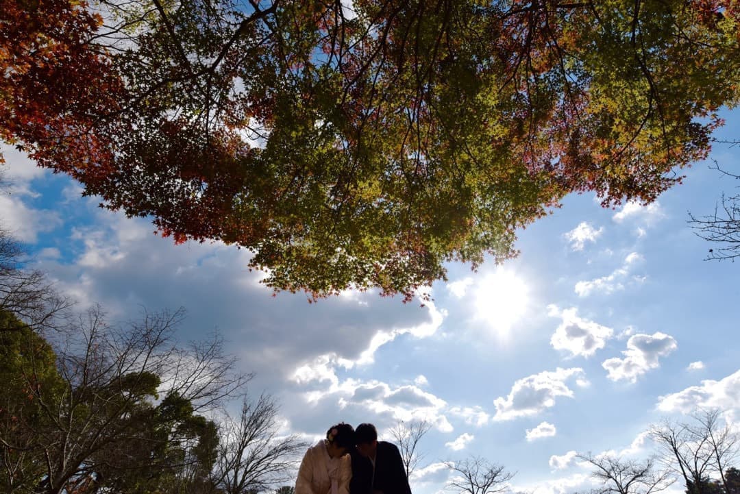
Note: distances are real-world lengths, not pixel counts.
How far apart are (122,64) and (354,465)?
22.3 ft

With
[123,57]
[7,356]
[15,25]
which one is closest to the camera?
[15,25]

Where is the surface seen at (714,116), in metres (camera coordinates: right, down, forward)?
(5.11, -1.94, 5.99)

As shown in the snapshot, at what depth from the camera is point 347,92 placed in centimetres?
689

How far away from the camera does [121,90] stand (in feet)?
21.5

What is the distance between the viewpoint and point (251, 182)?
6574mm

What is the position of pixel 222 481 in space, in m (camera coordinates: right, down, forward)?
(-5.82, 9.24, 15.91)

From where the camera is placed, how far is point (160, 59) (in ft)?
21.6

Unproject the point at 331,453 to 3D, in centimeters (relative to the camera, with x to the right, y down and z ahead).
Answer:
(-33, 178, 349)

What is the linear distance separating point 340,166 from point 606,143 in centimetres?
466

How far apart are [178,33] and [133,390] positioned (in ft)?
29.7

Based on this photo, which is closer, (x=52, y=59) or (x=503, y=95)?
(x=52, y=59)

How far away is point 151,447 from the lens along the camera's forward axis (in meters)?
13.8

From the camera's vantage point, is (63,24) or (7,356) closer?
(63,24)

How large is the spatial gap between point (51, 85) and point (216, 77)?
7.75 feet

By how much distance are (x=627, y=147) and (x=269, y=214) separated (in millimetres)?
6174

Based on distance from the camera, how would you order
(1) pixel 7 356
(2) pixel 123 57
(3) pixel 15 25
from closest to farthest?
(3) pixel 15 25 → (2) pixel 123 57 → (1) pixel 7 356

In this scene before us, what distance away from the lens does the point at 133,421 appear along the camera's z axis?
35.8 feet

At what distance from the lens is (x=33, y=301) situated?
12.5 meters

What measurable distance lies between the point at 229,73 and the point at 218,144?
122cm

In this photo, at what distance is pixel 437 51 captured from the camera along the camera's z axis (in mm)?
6371

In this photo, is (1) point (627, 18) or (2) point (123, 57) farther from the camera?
(2) point (123, 57)

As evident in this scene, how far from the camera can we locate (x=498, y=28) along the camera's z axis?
7180mm
